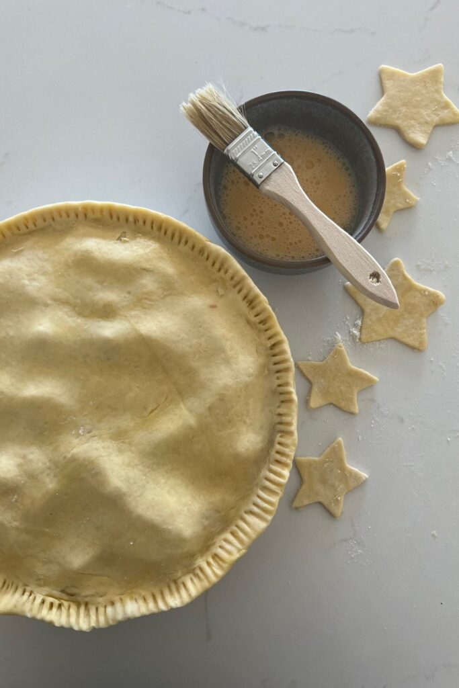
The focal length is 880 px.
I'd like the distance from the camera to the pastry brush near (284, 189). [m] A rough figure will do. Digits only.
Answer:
0.56
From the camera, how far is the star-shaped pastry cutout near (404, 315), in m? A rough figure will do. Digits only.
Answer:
0.62
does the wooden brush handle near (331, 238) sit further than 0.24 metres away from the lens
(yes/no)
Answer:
Yes
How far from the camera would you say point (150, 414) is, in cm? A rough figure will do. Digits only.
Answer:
55
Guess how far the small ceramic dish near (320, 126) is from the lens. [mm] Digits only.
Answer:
602
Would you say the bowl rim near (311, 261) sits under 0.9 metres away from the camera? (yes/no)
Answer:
Yes
